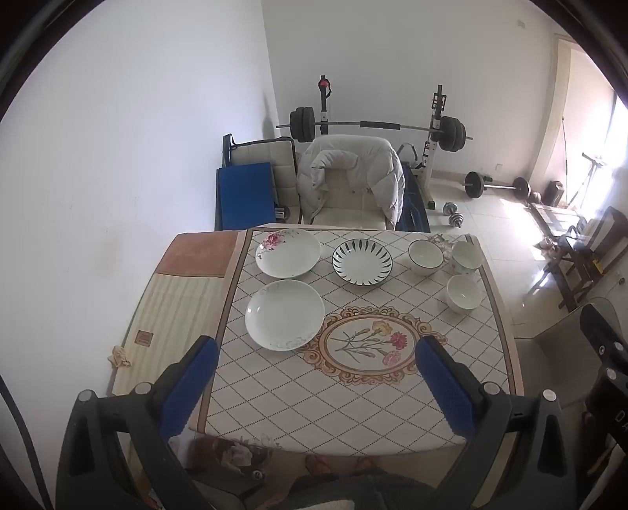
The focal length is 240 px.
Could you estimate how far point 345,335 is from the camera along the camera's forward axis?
57.0 centimetres

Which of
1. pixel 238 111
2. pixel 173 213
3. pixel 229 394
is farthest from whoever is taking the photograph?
pixel 238 111

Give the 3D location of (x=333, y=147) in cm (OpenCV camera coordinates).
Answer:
(9.3, -59.0, 109.1)

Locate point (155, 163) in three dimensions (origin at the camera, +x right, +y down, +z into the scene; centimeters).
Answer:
(-57.9, -37.4, 67.2)

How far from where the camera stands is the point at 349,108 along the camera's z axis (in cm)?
186.9

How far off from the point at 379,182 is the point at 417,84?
139.8 cm

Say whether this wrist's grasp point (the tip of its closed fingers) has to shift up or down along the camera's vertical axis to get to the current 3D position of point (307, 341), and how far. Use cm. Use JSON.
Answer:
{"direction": "down", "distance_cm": 14.1}

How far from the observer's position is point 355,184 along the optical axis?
121.3cm

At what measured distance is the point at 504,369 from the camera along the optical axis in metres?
0.45

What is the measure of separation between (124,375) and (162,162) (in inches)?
29.61

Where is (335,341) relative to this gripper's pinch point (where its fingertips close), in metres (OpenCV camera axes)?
(0.049, 0.147, 0.433)

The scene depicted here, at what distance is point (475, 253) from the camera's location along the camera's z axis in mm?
634

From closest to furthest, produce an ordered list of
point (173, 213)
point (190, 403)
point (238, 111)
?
point (190, 403) → point (173, 213) → point (238, 111)

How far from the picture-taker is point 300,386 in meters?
0.50

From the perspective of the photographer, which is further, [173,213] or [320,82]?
[320,82]

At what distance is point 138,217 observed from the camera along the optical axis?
2.098 ft

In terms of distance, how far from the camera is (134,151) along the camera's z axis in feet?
1.81

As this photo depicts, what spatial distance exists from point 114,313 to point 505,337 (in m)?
1.16

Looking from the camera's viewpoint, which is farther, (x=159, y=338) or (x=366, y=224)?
(x=366, y=224)

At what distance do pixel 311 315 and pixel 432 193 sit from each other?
2.04m

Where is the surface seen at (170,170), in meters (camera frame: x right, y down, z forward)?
(-0.569, -0.378, 0.773)

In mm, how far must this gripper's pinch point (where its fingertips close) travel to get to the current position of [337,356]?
447

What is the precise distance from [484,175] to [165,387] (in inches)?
119.21

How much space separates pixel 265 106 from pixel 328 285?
1766mm

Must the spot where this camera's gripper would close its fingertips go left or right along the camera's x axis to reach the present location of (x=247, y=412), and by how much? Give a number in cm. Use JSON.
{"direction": "left", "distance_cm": 15.5}

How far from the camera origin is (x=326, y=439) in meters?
0.41

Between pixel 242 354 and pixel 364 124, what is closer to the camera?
pixel 242 354
